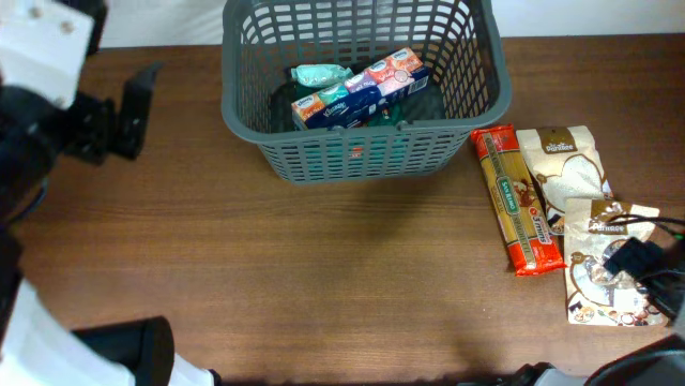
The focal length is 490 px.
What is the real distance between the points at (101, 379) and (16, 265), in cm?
14.0
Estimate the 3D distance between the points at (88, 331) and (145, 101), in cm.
24.7
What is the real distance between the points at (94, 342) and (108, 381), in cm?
8.0
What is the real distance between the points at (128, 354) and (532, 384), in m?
0.535
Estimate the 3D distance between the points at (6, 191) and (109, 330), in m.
0.215
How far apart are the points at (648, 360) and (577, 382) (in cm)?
17.9
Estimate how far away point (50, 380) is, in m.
0.326
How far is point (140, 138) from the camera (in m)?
0.398
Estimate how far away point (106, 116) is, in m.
0.357
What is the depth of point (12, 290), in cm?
28.8
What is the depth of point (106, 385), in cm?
39.3
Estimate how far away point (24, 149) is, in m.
0.320
